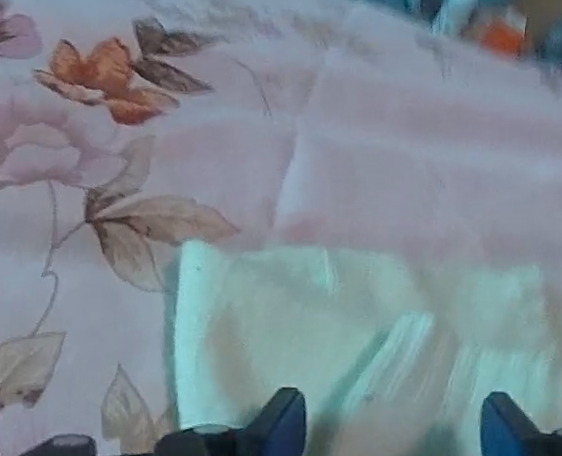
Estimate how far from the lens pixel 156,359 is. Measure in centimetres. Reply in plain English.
In camera coordinates, pixel 156,359 has a depth of 17.9 centimetres.

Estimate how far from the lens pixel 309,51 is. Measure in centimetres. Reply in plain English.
In camera coordinates, pixel 309,51 has a depth of 31.9 centimetres.

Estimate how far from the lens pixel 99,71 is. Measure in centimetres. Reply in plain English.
In camera coordinates, pixel 99,71 has a depth of 24.7 centimetres.

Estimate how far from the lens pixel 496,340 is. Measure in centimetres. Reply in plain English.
In camera coordinates, pixel 496,340 has a depth of 22.4 centimetres.

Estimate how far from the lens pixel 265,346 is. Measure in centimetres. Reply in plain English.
In camera coordinates, pixel 265,346 has a depth of 19.0 centimetres.

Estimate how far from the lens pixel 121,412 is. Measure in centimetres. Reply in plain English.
In camera coordinates, pixel 121,412 has a depth of 16.5 centimetres.

